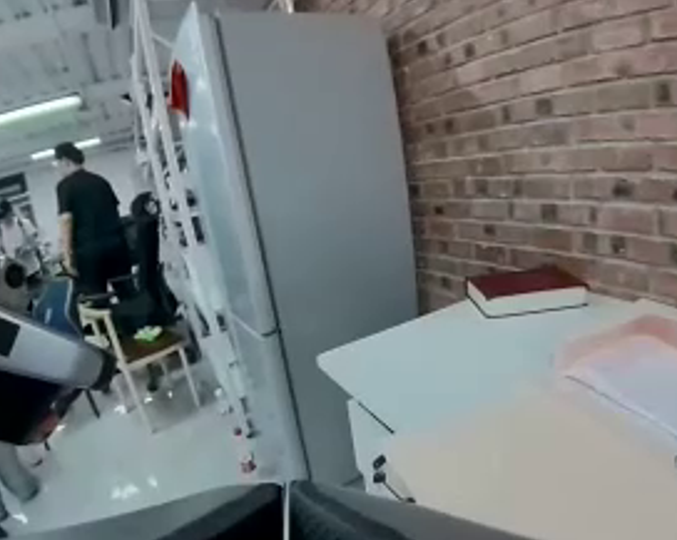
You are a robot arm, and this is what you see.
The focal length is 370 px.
**Question:** The spot at pixel (205, 416) vs the spot at pixel (205, 235), which is nearer the lens?
**Answer:** The spot at pixel (205, 235).

**Question:** What's the length of the vector from the spot at pixel (205, 416) to the spot at pixel (205, 235)? Measure in metres.
**Answer:** 1.08 m.

**Question:** Is the spot at pixel (496, 488) more distant from the camera than 0.5 m? (Y/N)
**Answer:** N.

**Question:** Say how far the spot at pixel (533, 115) is from the spot at pixel (65, 464). Measure in metres.
**Answer:** 2.38 m.

**Question:** How far away from the viewer does the spot at pixel (533, 115) sit? Measure in metres.
**Answer:** 0.86 m.

**Question:** I want to know how far the spot at pixel (33, 205) is from the camera. Measure in metres.
**Answer:** 3.64 m.

**Question:** Please identify which of the spot at pixel (563, 491) and the spot at pixel (65, 464) is nearest the camera.
**Answer:** The spot at pixel (563, 491).

